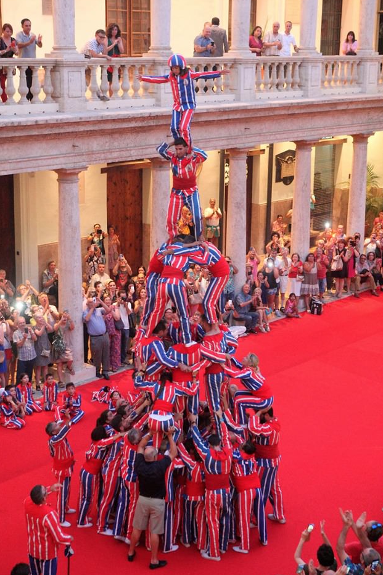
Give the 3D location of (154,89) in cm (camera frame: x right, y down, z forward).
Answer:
(-69, -366, 1655)

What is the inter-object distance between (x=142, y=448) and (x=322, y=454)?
12.8ft

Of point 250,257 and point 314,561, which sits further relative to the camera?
point 250,257

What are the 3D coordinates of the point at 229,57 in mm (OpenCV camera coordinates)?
(759, -4633, 18003)

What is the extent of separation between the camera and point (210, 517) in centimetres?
1046

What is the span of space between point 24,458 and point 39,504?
3.91 metres

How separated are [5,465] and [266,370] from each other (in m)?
5.75

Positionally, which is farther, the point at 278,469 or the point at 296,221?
the point at 296,221

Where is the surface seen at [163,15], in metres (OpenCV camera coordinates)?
(-0.52, -5.03, 16.50)

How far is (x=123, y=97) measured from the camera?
1603 centimetres

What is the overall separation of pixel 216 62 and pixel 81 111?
12.4 ft

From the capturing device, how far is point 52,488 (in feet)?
30.4

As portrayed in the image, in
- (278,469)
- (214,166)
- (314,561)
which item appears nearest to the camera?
(314,561)

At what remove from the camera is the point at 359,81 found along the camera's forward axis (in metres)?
21.7

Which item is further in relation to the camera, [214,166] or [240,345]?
[214,166]

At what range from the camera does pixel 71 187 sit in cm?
1556

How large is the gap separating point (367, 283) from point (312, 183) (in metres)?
5.40

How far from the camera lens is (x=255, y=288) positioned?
62.9ft

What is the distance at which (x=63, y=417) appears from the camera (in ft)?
36.0

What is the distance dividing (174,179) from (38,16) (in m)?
8.88

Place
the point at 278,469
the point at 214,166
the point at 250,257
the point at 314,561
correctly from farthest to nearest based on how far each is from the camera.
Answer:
1. the point at 214,166
2. the point at 250,257
3. the point at 278,469
4. the point at 314,561

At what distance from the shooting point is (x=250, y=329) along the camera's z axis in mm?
18897

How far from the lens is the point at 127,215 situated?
71.3 feet
